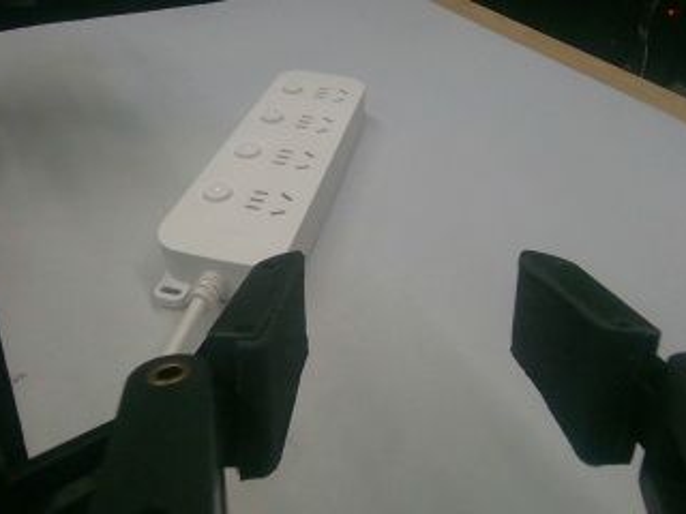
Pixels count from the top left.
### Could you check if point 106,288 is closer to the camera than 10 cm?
no

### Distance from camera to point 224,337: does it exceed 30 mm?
yes

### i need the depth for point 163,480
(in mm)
about 50 mm

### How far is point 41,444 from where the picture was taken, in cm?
about 19 cm

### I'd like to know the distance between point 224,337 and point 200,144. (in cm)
about 30 cm

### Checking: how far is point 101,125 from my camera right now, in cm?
about 36 cm

